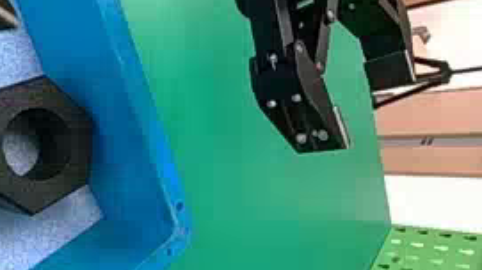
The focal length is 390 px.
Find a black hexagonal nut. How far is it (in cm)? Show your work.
Pixel: (32, 102)
Edge pixels: (12, 210), (26, 81)
Span in pixels = sqrt((26 - 12)^2 + (210 - 81)^2) = 130 px
Actual span: about 8.9 cm
Depth = focal length * actual span / span in pixels = 390 * 8.9 / 130 = 26.7 cm
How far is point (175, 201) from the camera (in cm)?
30.3
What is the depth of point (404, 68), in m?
0.24
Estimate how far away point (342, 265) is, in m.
0.77
